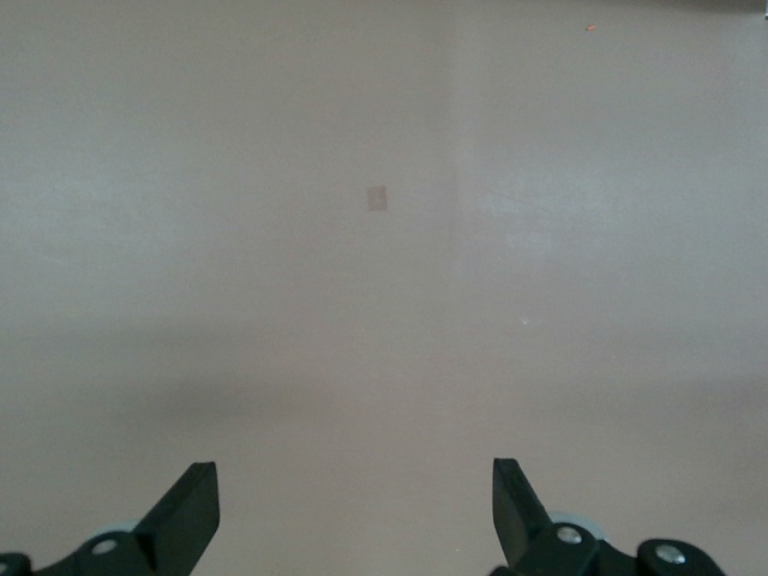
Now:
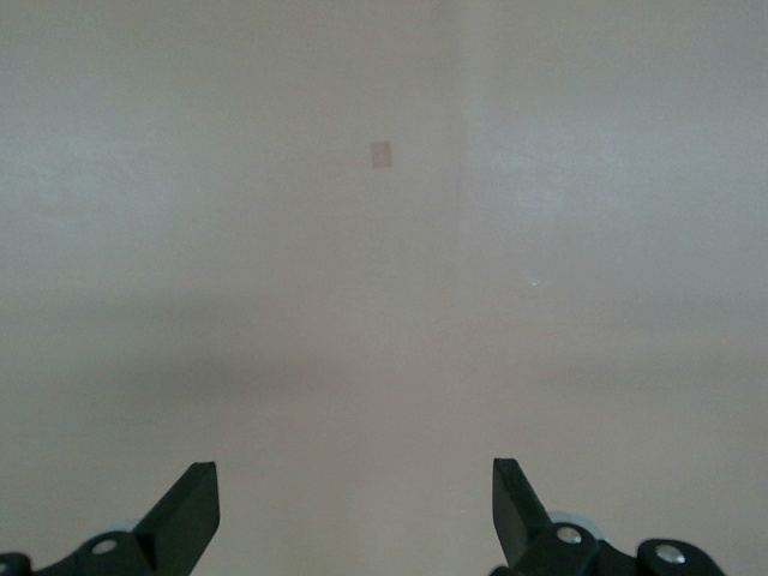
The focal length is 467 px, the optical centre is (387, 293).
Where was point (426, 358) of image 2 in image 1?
[420, 395]
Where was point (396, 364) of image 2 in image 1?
[391, 401]
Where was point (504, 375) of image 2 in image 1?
[497, 412]
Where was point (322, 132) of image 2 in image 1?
[320, 177]
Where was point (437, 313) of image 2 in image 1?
[431, 351]
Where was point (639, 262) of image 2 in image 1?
[625, 301]
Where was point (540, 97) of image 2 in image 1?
[527, 146]
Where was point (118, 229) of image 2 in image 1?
[120, 269]
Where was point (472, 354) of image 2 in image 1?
[465, 391]
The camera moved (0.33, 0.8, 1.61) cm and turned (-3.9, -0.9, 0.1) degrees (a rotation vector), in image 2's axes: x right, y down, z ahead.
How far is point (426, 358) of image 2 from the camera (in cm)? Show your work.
Match in image 1: (420, 395)
Lens distortion: small
Without the rotation = (420, 395) rotated by (3.9, 0.9, -0.1) degrees = (427, 362)
Disparity in y = 362 − 358 = 4 px, too small to triangulate
Depth by eye ≈ 58.8 cm
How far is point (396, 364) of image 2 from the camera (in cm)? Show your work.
Match in image 1: (391, 401)
Lens distortion: small
Without the rotation = (391, 401) rotated by (3.9, 0.9, -0.1) degrees = (398, 368)
Disparity in y = 368 − 364 = 4 px, too small to triangulate
Depth by eye ≈ 58.8 cm
